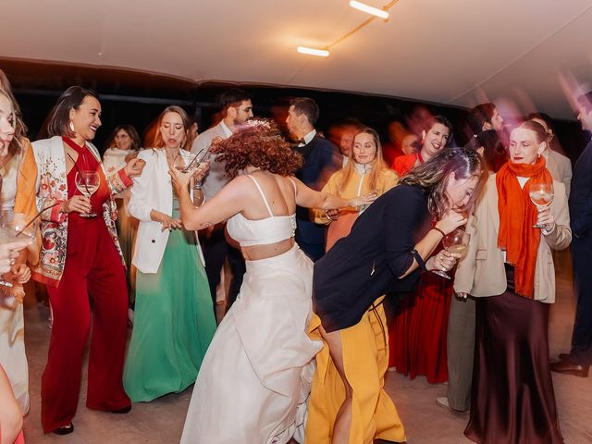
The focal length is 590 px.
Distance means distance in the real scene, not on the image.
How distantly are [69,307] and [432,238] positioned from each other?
1.91 meters

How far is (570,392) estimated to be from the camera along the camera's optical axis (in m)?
3.95

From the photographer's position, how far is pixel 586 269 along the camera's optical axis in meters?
4.47

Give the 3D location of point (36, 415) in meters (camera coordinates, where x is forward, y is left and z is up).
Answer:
(3.34, 1.46, -1.09)

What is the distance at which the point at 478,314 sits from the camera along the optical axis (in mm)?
3178

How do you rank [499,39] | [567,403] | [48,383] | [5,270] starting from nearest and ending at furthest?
[5,270] < [48,383] < [567,403] < [499,39]

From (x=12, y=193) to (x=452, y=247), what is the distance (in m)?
1.95

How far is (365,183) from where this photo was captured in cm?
419

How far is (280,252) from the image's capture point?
2689 millimetres

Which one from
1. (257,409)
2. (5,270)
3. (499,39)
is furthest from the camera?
(499,39)

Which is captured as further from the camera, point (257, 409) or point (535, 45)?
point (535, 45)

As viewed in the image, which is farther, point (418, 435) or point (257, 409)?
point (418, 435)

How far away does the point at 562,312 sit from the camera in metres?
5.93

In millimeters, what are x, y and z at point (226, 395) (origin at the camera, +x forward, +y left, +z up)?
(2547, 300, -744)

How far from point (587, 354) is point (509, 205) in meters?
2.02

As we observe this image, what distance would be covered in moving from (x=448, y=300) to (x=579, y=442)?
1188 mm

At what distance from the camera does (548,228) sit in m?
2.78

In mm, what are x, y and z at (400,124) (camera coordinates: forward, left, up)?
(9273, -1625, 1524)

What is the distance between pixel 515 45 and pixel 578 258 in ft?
9.31

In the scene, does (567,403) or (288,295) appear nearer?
(288,295)

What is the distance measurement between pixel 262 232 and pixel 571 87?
19.3 ft

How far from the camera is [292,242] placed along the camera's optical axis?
2777mm

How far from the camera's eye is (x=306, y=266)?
2.76 m
